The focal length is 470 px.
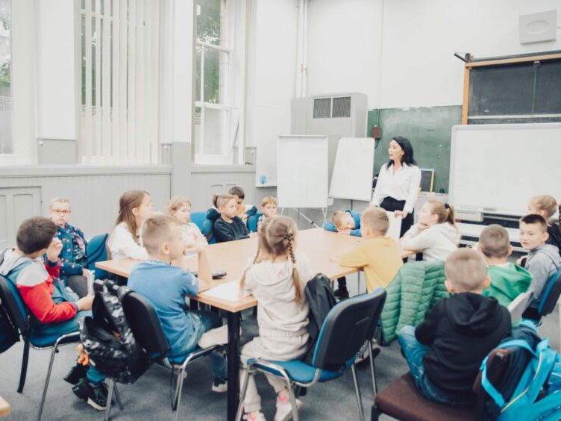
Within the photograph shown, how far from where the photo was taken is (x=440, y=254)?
127 inches

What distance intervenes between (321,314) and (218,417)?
2.85 feet

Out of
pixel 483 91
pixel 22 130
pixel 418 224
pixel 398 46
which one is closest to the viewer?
pixel 418 224

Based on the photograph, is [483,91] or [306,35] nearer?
[483,91]

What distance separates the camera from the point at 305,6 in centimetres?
729

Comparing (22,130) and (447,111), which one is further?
(447,111)

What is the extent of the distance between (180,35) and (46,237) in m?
4.00

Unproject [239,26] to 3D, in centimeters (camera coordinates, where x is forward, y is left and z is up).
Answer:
(663, 58, 258)

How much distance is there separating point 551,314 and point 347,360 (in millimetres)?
3043

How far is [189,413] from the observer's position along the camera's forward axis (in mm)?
2432

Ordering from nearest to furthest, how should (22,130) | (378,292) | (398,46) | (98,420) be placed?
(378,292)
(98,420)
(22,130)
(398,46)

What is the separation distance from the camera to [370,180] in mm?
6359

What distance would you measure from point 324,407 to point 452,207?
1773mm

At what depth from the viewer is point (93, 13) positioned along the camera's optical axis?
5.00 m

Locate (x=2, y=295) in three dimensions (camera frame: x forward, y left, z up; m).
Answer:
(2.12, 1.25, -0.38)

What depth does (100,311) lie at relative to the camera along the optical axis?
6.68 ft

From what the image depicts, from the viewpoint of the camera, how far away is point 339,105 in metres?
6.73

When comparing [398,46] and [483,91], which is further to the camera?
[398,46]

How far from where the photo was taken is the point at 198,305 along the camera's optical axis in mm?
3241

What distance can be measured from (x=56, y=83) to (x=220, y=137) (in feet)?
8.31

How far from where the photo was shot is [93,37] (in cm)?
502

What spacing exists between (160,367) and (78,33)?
3.61 m

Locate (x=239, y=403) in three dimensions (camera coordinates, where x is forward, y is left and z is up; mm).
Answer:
(2127, 183, -866)
